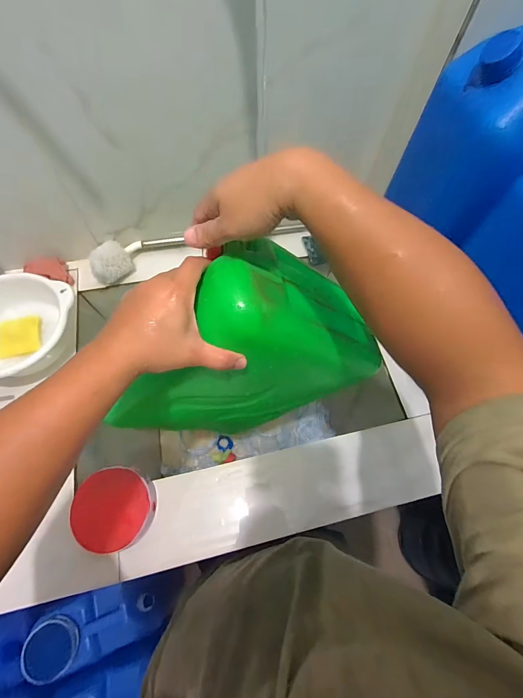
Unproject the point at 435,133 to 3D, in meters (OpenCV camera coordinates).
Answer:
(0.239, -0.295, 0.433)

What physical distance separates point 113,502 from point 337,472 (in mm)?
361

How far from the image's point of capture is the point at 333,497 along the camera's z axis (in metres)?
0.541

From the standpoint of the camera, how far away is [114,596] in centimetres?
88.8

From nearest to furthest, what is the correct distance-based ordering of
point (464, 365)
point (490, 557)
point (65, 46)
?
1. point (490, 557)
2. point (464, 365)
3. point (65, 46)

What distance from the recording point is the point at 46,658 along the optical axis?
30.12 inches

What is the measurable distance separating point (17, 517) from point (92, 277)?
562 mm

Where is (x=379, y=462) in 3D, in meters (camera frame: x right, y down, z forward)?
(0.197, 0.188, 0.526)

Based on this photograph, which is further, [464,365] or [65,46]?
[65,46]

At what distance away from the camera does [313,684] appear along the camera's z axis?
0.234m

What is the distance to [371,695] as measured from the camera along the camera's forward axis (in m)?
0.196

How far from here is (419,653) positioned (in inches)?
7.47

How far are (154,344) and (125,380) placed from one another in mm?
42

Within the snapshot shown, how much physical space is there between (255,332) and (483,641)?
271mm

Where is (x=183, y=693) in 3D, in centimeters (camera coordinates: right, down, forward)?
(-6.9, 30.6, 28.1)

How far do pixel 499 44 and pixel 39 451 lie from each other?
2.006 ft

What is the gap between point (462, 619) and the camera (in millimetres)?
182

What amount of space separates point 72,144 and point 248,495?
658 mm

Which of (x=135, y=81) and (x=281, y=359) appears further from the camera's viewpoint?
(x=135, y=81)

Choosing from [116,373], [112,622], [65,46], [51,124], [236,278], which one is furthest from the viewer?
[112,622]

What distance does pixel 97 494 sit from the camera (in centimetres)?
46.9

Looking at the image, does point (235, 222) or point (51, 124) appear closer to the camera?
point (235, 222)

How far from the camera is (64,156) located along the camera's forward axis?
1.722ft
